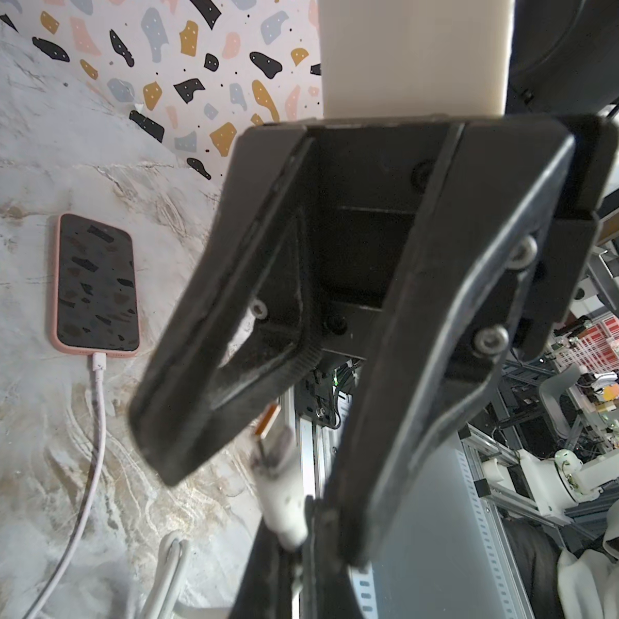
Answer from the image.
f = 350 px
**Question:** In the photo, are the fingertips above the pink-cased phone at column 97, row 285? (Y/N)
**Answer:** N.

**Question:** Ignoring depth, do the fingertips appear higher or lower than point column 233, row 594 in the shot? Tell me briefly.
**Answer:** The fingertips are higher in the shot.

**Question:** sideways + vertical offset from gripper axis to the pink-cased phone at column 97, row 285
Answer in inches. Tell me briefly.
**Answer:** The gripper should go 7.7 inches left and 1.5 inches down.

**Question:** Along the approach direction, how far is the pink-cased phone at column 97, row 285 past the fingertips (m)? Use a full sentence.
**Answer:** The forward offset of the pink-cased phone at column 97, row 285 from the gripper's fingertips along the gripper's pointing direction is 0.259 metres.

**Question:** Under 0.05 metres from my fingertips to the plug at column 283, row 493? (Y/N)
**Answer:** Y

